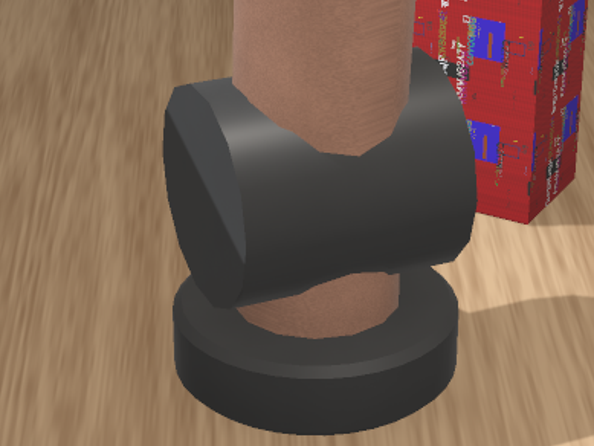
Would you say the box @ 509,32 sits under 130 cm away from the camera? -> Yep
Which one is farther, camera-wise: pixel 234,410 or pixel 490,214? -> Pixel 490,214
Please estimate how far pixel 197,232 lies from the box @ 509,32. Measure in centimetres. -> Approx. 22.1 cm
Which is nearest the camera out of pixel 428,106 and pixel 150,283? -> Pixel 428,106
